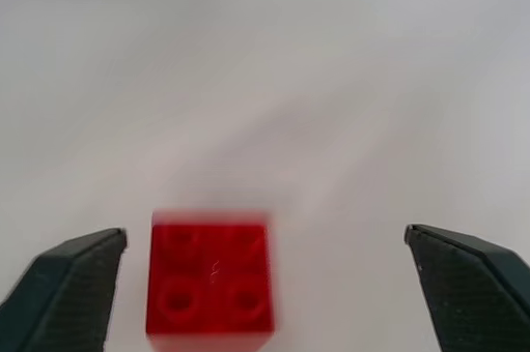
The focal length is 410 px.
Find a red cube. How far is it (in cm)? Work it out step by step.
Pixel: (211, 286)
Edge pixels: (148, 284), (271, 284)
Size in the image = 271 - 148 = 123 px
True size ~ 3.1 cm
Distance = focal length * true size / size in the image = 410 * 3.1 / 123 = 10.3 cm
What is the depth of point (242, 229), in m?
0.111
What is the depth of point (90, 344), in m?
0.078
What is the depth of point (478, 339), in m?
0.073
